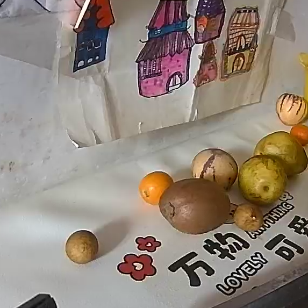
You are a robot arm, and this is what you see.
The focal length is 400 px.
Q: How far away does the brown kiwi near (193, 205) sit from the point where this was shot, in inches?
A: 13.8
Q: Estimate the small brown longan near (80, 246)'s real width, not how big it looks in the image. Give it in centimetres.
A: 2.8
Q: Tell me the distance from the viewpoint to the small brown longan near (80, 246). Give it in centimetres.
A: 30.8
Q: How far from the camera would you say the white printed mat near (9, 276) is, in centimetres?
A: 29.1
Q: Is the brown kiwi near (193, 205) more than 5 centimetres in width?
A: yes
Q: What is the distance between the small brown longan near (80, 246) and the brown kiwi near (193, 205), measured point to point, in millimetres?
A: 104
